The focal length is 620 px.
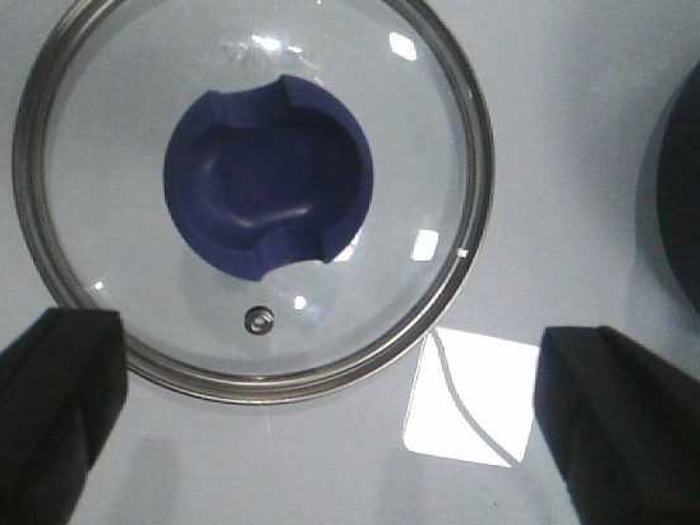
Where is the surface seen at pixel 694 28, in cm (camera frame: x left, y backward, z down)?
(-14.0, -25.4, -9.5)

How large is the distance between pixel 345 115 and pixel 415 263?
84 mm

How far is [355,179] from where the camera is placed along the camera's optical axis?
0.19 meters

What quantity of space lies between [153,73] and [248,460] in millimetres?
153

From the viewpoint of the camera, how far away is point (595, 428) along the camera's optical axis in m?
0.09

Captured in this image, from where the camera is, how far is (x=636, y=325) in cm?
26.8

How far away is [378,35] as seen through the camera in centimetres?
23.6

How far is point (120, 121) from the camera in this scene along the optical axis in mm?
228

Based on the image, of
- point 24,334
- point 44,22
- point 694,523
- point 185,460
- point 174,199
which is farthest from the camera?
point 185,460

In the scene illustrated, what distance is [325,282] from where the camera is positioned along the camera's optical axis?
24.7cm

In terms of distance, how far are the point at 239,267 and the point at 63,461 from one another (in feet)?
0.35

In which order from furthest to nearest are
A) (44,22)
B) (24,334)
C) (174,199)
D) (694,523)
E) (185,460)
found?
(185,460)
(44,22)
(174,199)
(24,334)
(694,523)

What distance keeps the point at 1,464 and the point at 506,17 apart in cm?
23.2

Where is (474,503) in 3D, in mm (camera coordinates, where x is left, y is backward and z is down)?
(-51, -269, 99)

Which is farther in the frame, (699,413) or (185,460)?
(185,460)

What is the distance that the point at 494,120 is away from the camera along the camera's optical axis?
0.815ft

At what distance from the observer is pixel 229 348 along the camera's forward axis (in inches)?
9.65

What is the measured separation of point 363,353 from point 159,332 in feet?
0.26

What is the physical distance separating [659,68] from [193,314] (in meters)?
0.21

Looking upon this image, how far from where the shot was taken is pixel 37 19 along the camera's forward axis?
0.22 m

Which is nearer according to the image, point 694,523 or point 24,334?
point 694,523

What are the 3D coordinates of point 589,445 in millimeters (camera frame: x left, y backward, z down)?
(-32, -88, 24)
